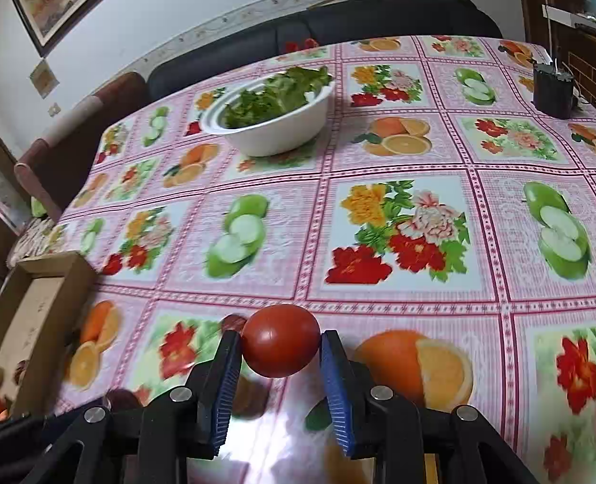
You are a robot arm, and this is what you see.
Operator: What's the depth to the spot at pixel <275, 370>? Answer in a sentence.
Robot: The spot at pixel <275, 370> sits about 4.4 inches away.
Operator: What distance separates the spot at pixel <374, 310> from the camera? Tell me briefly.
Robot: Close to 6.2 inches.
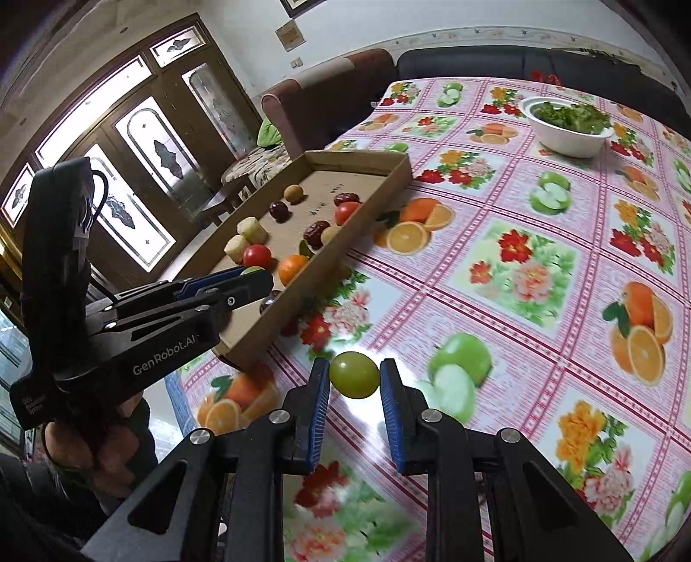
Operator: What's the depth to the spot at pixel <448, 228>? Answer in a sentence.
Robot: The spot at pixel <448, 228> sits about 9.4 inches away.
Operator: What distance separates the spot at pixel <406, 270> from the camera? Tell me briefly.
Robot: Close to 9.0 inches.
